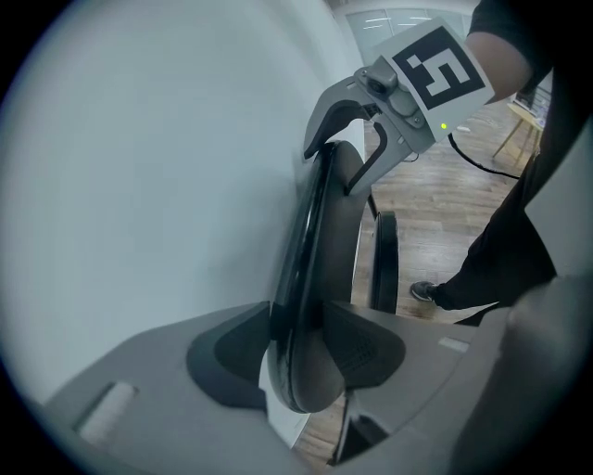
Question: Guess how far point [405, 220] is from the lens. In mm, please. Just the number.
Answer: 879

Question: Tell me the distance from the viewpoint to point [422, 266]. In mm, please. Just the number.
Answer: 697

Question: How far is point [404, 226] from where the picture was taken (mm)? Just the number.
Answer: 863

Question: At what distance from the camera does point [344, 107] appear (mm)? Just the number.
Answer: 122

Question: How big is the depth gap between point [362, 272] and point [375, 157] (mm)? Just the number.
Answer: 703

